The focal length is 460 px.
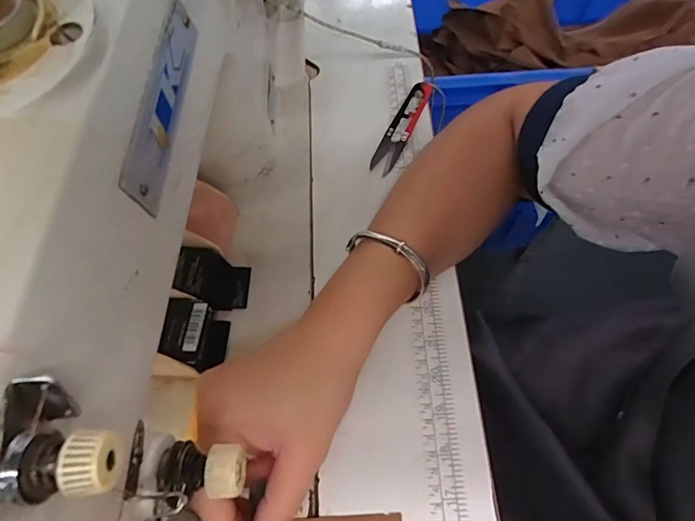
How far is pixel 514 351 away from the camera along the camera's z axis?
19.69 inches

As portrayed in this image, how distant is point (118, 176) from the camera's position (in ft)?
0.524

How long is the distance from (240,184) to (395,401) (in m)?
0.217

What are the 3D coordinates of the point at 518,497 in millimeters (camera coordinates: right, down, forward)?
(148, 205, 394)

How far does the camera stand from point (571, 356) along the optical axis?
48.3cm

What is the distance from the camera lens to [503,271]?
42.28 inches

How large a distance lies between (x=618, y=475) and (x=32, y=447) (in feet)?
1.428

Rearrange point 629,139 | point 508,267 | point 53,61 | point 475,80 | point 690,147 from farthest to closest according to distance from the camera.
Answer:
point 508,267, point 475,80, point 629,139, point 690,147, point 53,61

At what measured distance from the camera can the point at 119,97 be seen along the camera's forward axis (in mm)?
167

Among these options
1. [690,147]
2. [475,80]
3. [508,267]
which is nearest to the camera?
[690,147]

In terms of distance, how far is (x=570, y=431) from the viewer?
1.405 ft

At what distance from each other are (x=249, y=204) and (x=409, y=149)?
14.9 centimetres

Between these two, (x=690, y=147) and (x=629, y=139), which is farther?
(x=629, y=139)

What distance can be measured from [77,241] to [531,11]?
574 millimetres

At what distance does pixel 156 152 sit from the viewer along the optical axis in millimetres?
182

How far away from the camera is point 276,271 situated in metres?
0.363

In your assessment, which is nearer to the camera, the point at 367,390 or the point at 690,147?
the point at 690,147

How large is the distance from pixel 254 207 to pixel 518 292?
0.852 metres

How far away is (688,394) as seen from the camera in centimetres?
36.1

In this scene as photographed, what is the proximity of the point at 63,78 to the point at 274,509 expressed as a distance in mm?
217

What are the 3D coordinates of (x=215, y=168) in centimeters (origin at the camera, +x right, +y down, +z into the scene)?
(-10.5, -7.3, 36.3)

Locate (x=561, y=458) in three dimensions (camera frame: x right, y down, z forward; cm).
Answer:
(17.7, 16.4, 37.6)

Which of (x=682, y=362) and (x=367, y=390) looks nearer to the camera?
(x=367, y=390)
